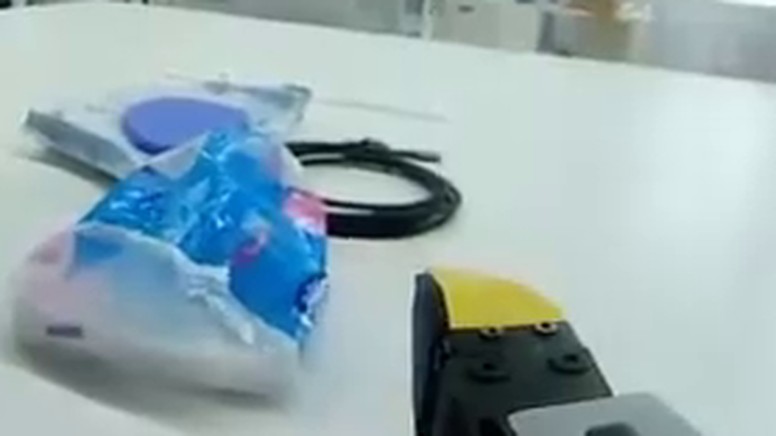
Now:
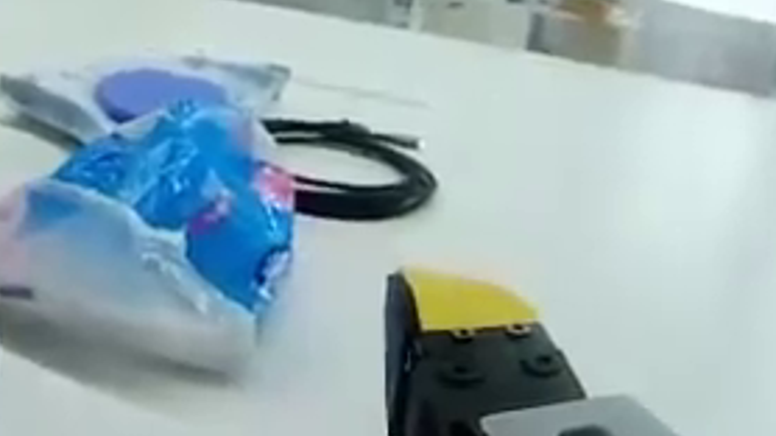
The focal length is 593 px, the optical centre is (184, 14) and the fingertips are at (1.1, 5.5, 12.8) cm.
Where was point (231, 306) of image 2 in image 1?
[275, 335]
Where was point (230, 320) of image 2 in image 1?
[274, 348]
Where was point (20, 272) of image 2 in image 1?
[69, 312]
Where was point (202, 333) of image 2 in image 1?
[247, 362]
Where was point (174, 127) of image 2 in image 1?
[210, 163]
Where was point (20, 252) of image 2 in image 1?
[68, 293]
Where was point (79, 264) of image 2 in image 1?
[125, 301]
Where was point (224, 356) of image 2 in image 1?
[268, 382]
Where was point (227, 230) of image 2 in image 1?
[267, 261]
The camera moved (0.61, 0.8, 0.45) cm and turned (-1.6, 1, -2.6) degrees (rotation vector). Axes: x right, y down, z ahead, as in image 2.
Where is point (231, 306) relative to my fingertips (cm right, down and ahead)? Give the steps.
In image 1: (275, 335)
Lens distortion: too large to triangulate
Depth by eye: about 15.7 cm
Right of the camera: about 1.4 cm
Down from the camera: about 8.5 cm
From the fingertips = (right, down, depth) - fingertips = (1.4, 8.5, 15.7) - (1.1, 5.5, 12.8) = (0.3, 3.0, 2.9) cm
Would closing now pinch that exact spot? no
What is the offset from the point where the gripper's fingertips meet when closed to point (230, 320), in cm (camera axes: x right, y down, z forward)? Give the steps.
In image 1: (274, 348)
Lens distortion: too large to triangulate
Depth by eye: about 15.3 cm
Right of the camera: about 1.3 cm
Down from the camera: about 8.7 cm
From the fingertips = (right, down, depth) - fingertips = (1.3, 8.7, 15.3) - (1.1, 5.5, 12.8) = (0.2, 3.2, 2.5) cm
Would closing now pinch that exact spot? no
